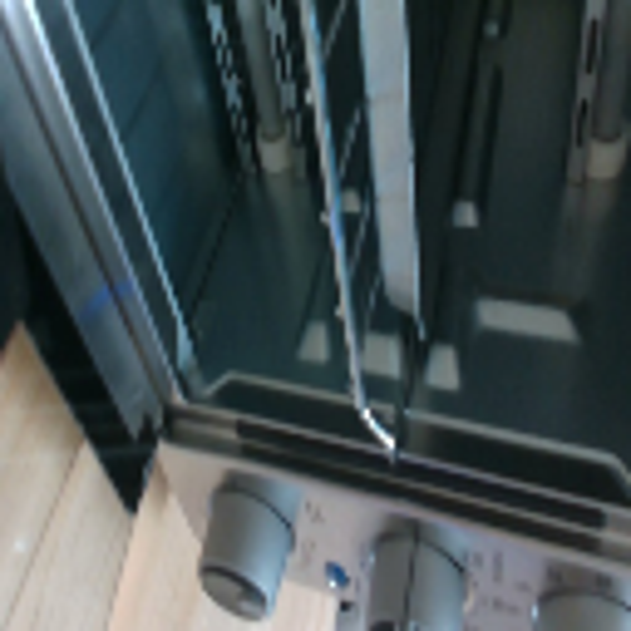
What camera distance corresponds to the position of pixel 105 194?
173 mm

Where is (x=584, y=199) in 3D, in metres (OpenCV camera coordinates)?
(0.099, -0.032, 0.227)

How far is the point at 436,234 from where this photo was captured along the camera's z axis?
0.22 m

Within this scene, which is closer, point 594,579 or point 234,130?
point 594,579

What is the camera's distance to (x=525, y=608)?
0.678 ft

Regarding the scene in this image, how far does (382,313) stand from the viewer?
8.42 inches

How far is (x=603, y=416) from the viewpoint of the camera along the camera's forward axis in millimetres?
186

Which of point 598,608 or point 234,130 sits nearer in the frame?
point 598,608

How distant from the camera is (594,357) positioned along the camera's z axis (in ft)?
0.64

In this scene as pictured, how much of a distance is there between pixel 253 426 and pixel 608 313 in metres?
0.12

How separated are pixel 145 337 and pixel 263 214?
0.07 metres

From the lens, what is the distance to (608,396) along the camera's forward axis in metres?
0.19

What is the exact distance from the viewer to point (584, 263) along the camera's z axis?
8.40 inches

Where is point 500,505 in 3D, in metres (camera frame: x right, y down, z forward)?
(0.056, 0.044, 0.187)

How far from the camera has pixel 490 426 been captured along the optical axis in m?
0.19

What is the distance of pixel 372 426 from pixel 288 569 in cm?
9.5

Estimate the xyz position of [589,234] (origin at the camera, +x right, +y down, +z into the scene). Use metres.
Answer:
(0.097, -0.021, 0.219)

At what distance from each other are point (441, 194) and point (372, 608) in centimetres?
11.5

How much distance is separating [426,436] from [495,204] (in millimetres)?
79

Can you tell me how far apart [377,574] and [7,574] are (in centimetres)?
11.7
